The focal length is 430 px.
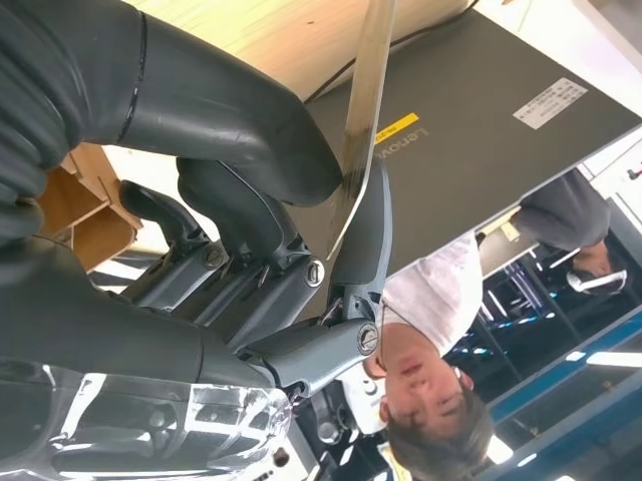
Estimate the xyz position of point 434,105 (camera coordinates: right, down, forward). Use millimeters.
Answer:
(115, -135, 429)

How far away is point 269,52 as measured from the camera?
0.41 metres

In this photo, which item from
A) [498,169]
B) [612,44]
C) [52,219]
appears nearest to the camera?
[52,219]

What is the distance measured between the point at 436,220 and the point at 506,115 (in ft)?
0.42

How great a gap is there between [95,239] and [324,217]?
0.19 meters

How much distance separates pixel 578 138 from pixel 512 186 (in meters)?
0.07

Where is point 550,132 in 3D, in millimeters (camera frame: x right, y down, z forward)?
(201, -95, 370)

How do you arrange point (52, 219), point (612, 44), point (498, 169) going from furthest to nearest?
point (612, 44) > point (498, 169) > point (52, 219)

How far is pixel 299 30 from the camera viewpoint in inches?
15.81

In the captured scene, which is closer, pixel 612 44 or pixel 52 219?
pixel 52 219

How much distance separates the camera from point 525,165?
14.25 inches

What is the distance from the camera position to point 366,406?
1991 millimetres

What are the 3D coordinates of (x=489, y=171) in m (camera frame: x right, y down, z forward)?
(0.147, -0.060, 0.371)

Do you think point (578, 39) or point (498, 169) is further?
point (578, 39)

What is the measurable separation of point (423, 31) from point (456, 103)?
0.12 metres

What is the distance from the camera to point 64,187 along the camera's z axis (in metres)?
0.28

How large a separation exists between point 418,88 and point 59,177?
337 millimetres

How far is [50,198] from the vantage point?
0.28m

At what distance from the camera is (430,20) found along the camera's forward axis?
47.4 cm

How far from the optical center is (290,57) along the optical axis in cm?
42.5

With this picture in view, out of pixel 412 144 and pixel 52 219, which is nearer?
pixel 52 219

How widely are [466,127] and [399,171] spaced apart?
7.7 centimetres

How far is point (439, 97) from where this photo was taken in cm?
43.2
